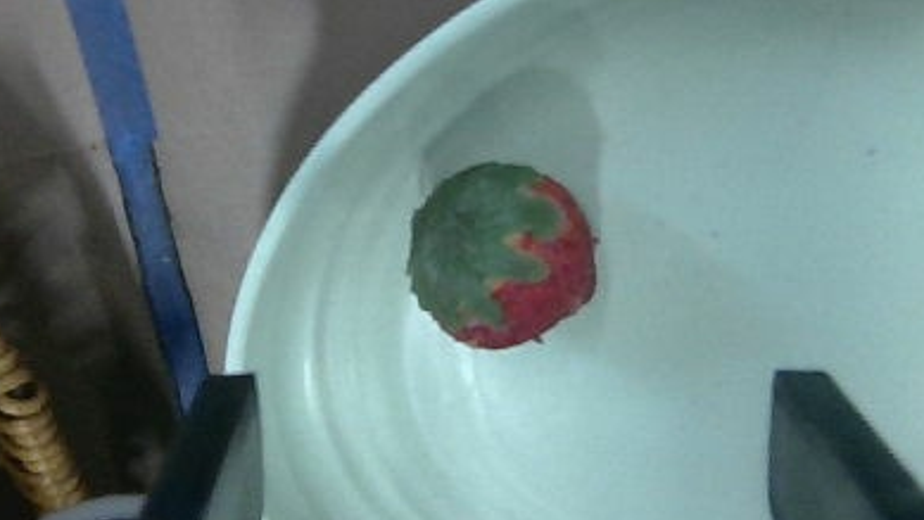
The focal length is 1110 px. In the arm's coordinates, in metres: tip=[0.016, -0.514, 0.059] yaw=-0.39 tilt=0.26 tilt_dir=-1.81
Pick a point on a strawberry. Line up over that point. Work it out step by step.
Strawberry: at (500, 257)
Where the gripper would land: (505, 326)
Error right in the image ≈ 0.000 m
Error up in the image ≈ 0.012 m
Image right, in the arm's axes = (cos(yaw), sin(yaw)) = (cos(-0.39), sin(-0.39)) = (0.925, -0.380)
Image up, in the arm's axes = (-sin(yaw), cos(yaw)) = (0.380, 0.925)
Move = error right × image right + error up × image up = 0.000 × (0.925, -0.380) + 0.012 × (0.380, 0.925) = (0.005, 0.011) m
Goal = tip + move = (0.016, -0.514) + (0.005, 0.011) = (0.021, -0.503) m
Length of the move = √(0.005² + 0.011²) = 0.012 m
Lined up already (within 0.02 m)? 0.012 < 0.02, so yes
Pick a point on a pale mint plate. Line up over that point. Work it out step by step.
Pale mint plate: at (858, 127)
Where the gripper would land: (505, 326)
Error right in the image ≈ 0.062 m
Error up in the image ≈ 0.022 m
Image right, in the arm's axes = (cos(yaw), sin(yaw)) = (cos(-0.39), sin(-0.39)) = (0.925, -0.380)
Image up, in the arm's axes = (-sin(yaw), cos(yaw)) = (0.380, 0.925)
Move = error right × image right + error up × image up = 0.062 × (0.925, -0.380) + 0.022 × (0.380, 0.925) = (0.066, -0.003) m
Goal = tip + move = (0.016, -0.514) + (0.066, -0.003) = (0.082, -0.517) m
Length of the move = √(0.066² + (-0.003)²) = 0.066 m
Lined up already (within 0.02 m)? 0.066 ≥ 0.02, so no
